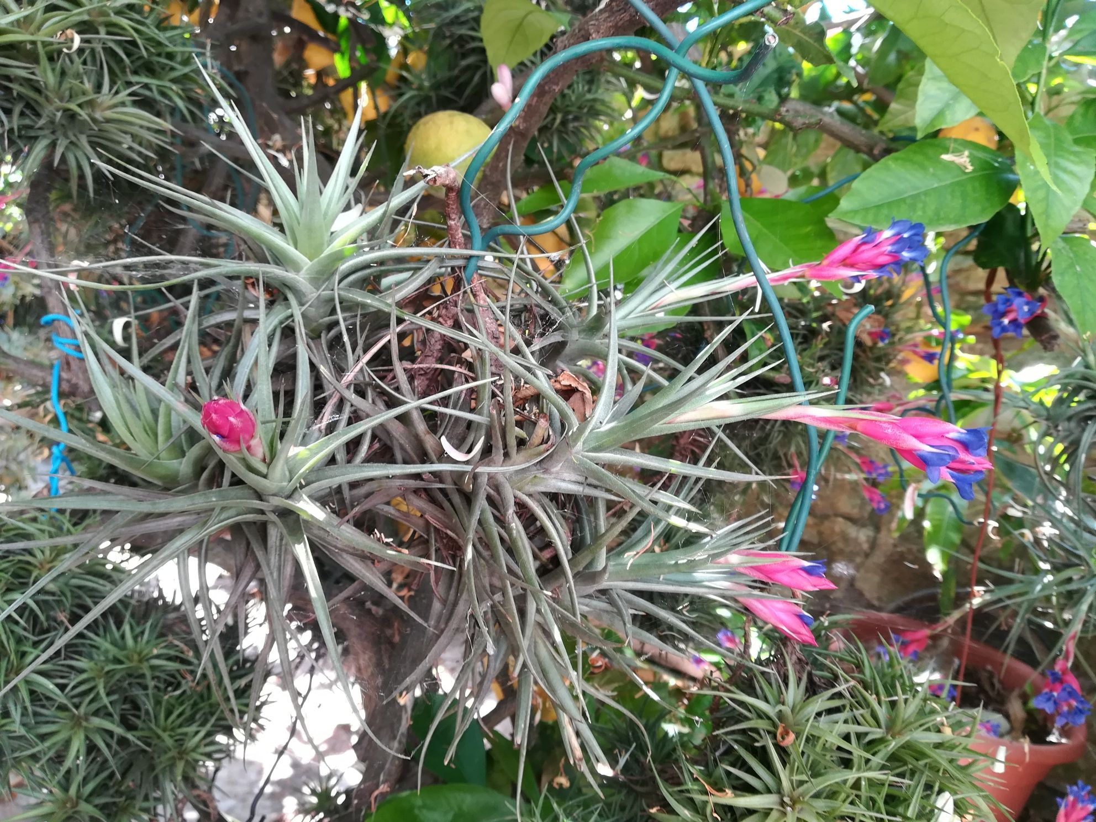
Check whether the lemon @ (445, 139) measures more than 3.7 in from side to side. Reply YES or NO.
NO
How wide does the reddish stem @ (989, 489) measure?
0.2 in
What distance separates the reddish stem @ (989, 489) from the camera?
21.6 in
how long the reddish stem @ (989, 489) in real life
12.6 in
